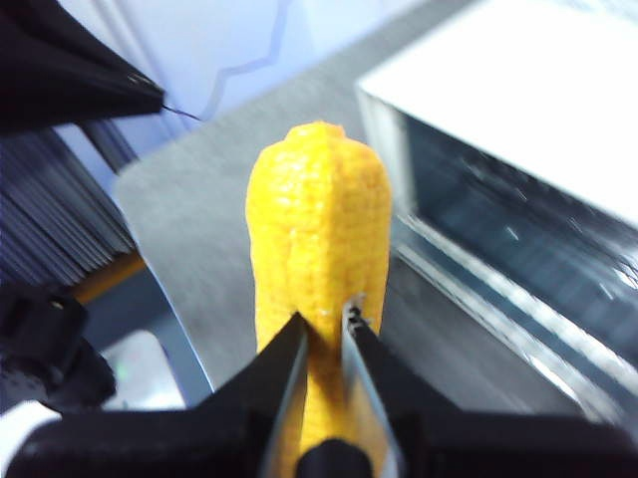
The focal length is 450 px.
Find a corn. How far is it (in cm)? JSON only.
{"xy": [317, 199], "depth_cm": 11.5}
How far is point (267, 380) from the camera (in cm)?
9.0
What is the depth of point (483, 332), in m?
0.437
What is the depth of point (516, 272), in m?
0.449
